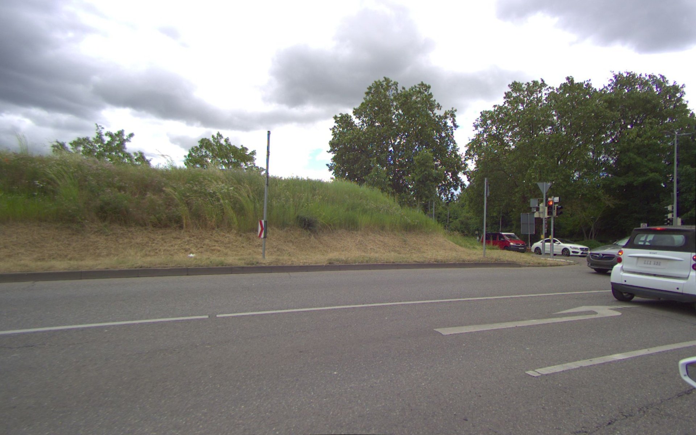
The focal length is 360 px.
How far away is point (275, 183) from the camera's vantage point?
50.7 ft

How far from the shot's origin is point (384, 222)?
640 inches

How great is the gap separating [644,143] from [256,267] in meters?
44.0

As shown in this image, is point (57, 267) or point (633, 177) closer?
point (57, 267)

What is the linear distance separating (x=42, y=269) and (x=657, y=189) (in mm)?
53304

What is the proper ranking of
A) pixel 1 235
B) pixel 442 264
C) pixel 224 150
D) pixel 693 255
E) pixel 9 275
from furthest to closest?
pixel 224 150
pixel 442 264
pixel 1 235
pixel 9 275
pixel 693 255

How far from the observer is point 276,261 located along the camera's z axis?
951 centimetres

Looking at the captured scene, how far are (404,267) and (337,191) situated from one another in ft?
23.8

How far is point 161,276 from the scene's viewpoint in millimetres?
7622

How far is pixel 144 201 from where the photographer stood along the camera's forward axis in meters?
11.2

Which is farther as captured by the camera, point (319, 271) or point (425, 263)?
point (425, 263)

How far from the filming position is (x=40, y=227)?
31.1ft

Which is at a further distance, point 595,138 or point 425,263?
point 595,138

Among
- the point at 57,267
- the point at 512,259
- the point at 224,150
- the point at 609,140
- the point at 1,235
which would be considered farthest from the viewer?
the point at 609,140

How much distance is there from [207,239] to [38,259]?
4.19 m

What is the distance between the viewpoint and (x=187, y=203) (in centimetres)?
1225

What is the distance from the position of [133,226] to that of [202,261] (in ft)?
11.6

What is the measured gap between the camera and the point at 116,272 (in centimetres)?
767

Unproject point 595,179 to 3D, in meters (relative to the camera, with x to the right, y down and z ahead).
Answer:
(26.02, -4.10, 37.89)

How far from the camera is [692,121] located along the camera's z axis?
111 feet

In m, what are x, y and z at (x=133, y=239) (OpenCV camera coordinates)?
(-6.25, 0.53, 10.25)

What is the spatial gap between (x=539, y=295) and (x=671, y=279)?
6.94 ft

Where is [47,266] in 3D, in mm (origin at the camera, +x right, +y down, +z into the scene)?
(-6171, 911, 7266)
